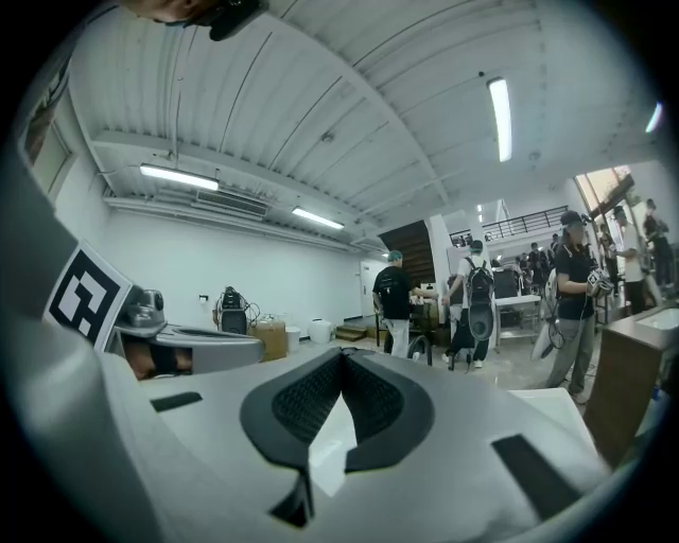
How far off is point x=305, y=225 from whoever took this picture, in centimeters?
382.8cm from the camera.

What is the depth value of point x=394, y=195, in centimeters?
Maybe 274.6cm.

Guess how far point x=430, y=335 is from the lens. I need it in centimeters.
272.0cm from the camera.

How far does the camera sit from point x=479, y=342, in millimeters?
1623mm or so.

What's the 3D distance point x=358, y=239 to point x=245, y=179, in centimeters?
Estimated: 296.7cm.

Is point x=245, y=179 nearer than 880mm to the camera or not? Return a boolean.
false

